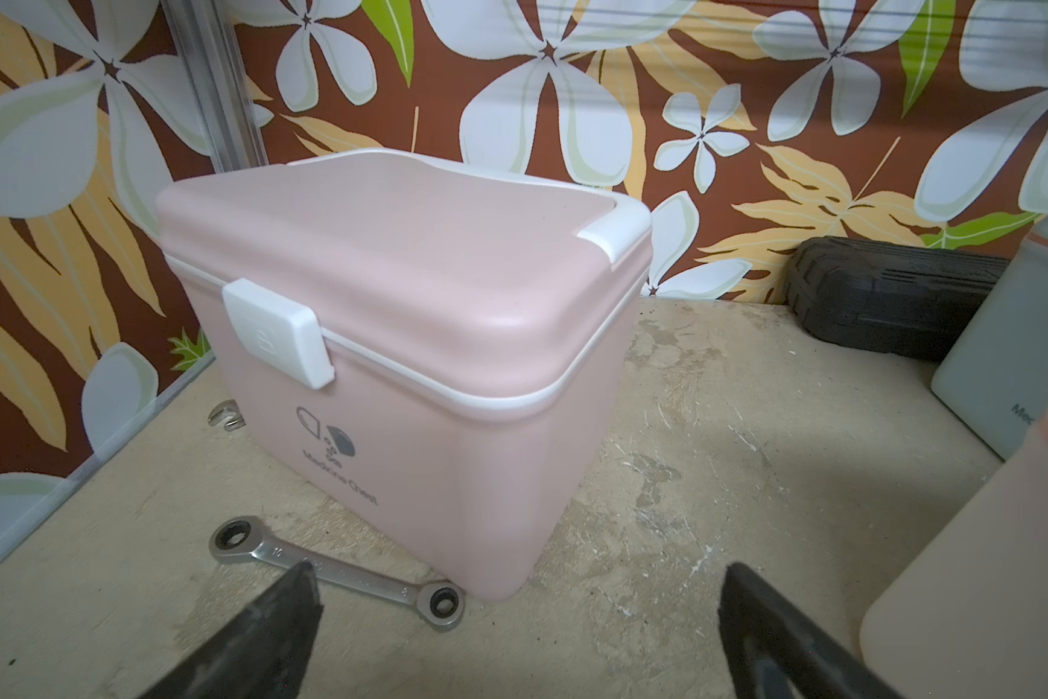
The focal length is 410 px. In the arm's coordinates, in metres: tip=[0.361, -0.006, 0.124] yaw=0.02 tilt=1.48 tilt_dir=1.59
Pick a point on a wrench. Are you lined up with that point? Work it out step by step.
Wrench: pixel (344, 574)
Where the gripper would land if lowered straight down: below the picture
Error right in the picture ≈ -0.085 m
Error up in the picture ≈ 0.066 m
Picture right, in the arm's axes = (cos(yaw), sin(yaw)) = (cos(0.02), sin(0.02)) = (1.000, 0.020)
Picture up, in the arm's axes = (-sin(yaw), cos(yaw)) = (-0.020, 1.000)
Move = error right · picture right + error up · picture up = -0.085 · (1.000, 0.020) + 0.066 · (-0.020, 1.000) = (-0.086, 0.064) m
Target = tip + move = (0.361, -0.006) + (-0.086, 0.064) = (0.275, 0.058) m
Distance to move = √((-0.086)² + 0.064²) = 0.107 m
Lined up (within 0.02 m)? 0.107 ≥ 0.02, so no
